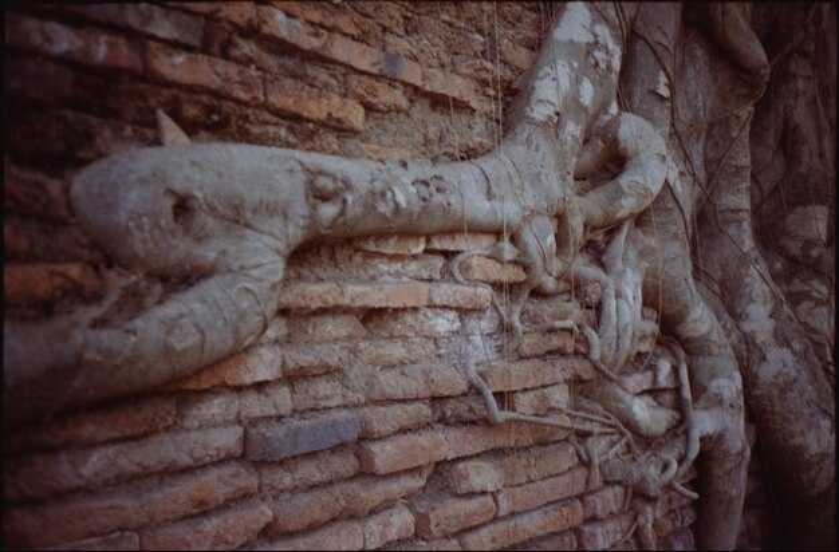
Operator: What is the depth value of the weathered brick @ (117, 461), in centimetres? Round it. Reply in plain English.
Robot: The camera sees the weathered brick @ (117, 461) at a depth of 82 cm.
